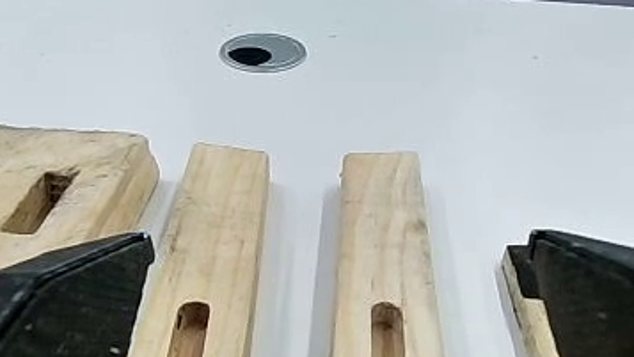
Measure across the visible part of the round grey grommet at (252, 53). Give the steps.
Actual span: about 5.6 cm
Edges: (221, 53), (304, 53)
Span in the image = 304 - 221 = 83 px
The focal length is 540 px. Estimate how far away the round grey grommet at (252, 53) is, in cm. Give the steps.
Depth = focal length * actual span / span in the image = 540 * 5.6 / 83 = 36.4 cm
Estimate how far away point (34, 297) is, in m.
0.068
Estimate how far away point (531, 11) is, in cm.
44.5
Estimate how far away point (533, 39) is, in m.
0.406
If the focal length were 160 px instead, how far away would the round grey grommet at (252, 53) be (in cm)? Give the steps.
Depth = focal length * actual span / span in the image = 160 * 5.6 / 83 = 10.8 cm
